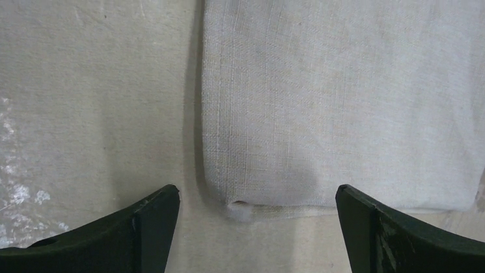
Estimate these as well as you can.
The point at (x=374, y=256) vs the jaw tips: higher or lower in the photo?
The point at (x=374, y=256) is lower in the photo.
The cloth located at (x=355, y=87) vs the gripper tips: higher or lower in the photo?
The cloth located at (x=355, y=87) is higher in the photo.
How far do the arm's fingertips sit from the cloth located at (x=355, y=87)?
My estimate: 10.0 cm.
